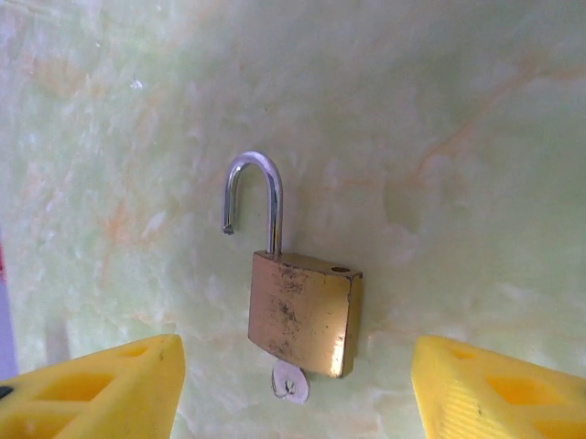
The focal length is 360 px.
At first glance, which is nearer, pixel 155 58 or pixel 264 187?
pixel 264 187

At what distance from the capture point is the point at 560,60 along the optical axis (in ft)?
0.328

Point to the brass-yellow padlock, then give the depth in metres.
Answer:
(305, 315), 0.135 metres

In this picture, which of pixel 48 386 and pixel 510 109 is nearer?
pixel 48 386

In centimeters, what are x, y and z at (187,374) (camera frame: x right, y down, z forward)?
(-6.1, 9.0, 20.6)

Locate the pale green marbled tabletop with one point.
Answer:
[458, 136]

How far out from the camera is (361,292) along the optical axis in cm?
13.7

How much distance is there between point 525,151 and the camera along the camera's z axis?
10.6 centimetres

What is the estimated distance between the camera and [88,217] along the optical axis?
0.886 ft

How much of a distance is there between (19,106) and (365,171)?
0.369 meters

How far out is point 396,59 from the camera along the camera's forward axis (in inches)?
5.01

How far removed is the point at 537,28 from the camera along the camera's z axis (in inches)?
4.05

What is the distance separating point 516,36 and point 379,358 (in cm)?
11.7

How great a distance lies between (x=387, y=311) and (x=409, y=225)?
0.033 meters

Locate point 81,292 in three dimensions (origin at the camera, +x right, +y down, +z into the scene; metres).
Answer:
(-0.168, 0.058, 0.283)

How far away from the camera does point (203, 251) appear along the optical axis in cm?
19.3

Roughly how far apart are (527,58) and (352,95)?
5.7 centimetres

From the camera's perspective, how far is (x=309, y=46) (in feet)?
0.487

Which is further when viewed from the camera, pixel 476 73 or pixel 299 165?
pixel 299 165

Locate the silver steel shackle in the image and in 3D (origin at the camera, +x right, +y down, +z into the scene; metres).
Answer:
(255, 197), at (-0.018, -0.010, 0.169)
